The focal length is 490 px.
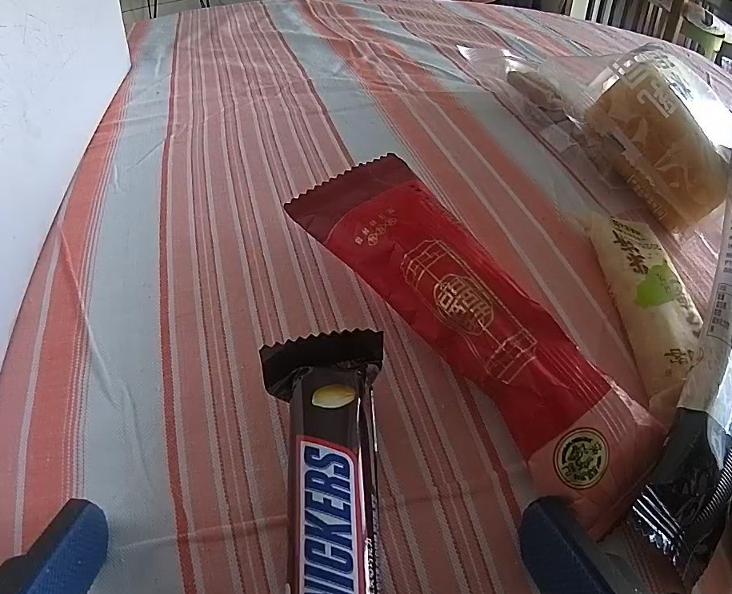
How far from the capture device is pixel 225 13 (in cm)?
40.8

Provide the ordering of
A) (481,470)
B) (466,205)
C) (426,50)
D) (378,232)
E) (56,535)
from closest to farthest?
(56,535)
(481,470)
(378,232)
(466,205)
(426,50)

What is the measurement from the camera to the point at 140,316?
0.146 meters

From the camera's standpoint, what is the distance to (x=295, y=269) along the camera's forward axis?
165 millimetres

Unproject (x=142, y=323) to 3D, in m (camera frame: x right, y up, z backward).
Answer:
(-0.070, -0.007, -0.144)

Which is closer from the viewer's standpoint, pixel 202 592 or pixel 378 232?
pixel 202 592

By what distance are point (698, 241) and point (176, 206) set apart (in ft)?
0.806

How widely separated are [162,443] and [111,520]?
0.025 m

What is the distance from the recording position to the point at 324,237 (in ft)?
0.474

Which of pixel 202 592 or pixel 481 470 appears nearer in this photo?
pixel 202 592

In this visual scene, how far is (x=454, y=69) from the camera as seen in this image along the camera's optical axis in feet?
1.034

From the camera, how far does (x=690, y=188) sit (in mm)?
177

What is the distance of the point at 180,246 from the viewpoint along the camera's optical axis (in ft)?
0.556

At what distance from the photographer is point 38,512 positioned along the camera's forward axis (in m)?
0.098

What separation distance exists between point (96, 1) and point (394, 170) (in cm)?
22.1

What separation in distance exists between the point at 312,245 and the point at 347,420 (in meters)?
0.083

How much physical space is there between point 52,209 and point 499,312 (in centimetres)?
17.9

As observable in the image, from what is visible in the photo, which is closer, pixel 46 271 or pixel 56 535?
pixel 56 535

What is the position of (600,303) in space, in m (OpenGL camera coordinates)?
(0.087, 0.000, -0.167)

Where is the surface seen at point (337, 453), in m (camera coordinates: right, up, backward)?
(-0.006, -0.033, -0.099)

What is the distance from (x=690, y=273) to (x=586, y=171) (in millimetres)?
74

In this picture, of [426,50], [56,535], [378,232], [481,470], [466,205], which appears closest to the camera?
[56,535]

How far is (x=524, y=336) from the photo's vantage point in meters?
0.121
